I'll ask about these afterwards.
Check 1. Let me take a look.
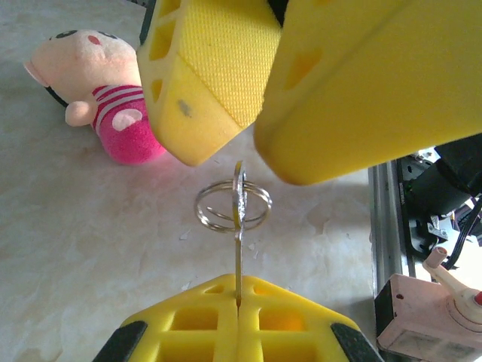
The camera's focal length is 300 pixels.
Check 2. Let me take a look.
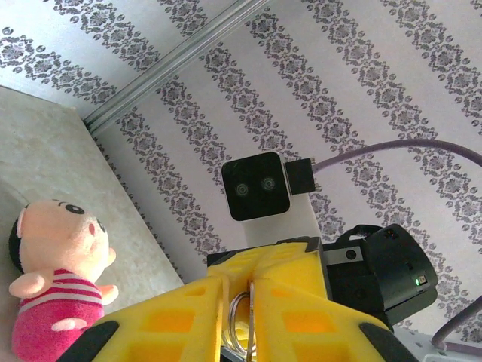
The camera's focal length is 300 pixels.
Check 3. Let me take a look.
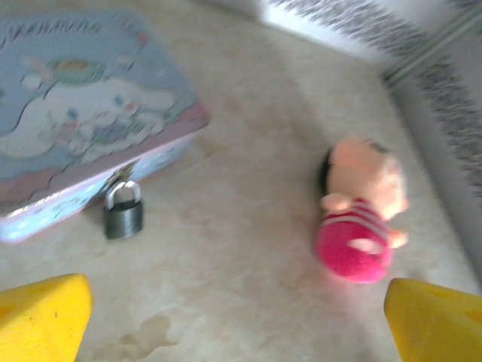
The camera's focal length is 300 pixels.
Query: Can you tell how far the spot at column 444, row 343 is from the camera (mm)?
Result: About 70 millimeters
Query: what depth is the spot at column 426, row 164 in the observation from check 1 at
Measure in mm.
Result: About 448 millimeters
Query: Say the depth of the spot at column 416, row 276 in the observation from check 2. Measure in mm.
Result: About 217 millimeters
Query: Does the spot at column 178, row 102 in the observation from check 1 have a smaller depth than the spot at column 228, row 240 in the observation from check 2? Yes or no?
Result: Yes
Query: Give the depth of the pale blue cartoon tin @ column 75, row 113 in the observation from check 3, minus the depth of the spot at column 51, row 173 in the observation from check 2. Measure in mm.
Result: -293 millimeters
